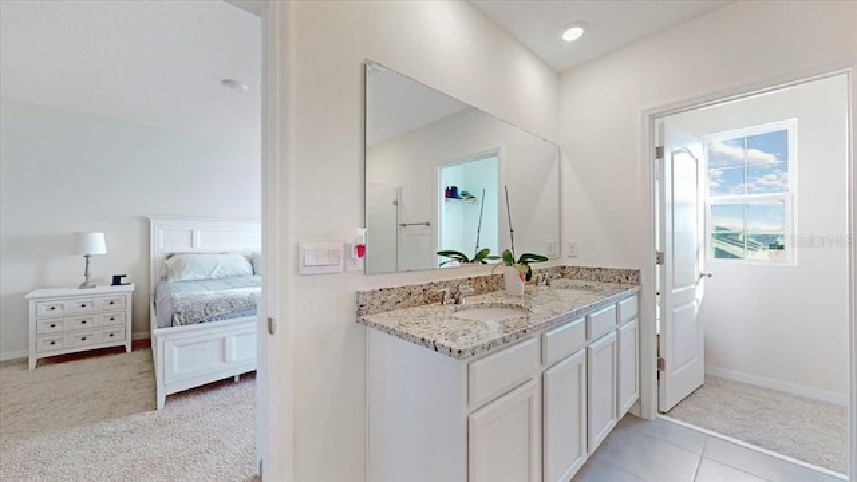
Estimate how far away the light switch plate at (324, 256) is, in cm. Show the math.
Edges: (298, 258), (344, 258)
Actual size ~ 17.9 cm
Apparent size = 344 - 298 = 46 px
Focal length ~ 330 px
Distance from the camera = focal length * actual size / apparent size = 330 * 17.9 / 46 = 128.4 cm
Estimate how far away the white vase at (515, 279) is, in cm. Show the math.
Edges: (514, 266), (514, 295)
Actual size ~ 16.7 cm
Apparent size = 295 - 266 = 29 px
Distance from the camera = focal length * actual size / apparent size = 330 * 16.7 / 29 = 190.0 cm
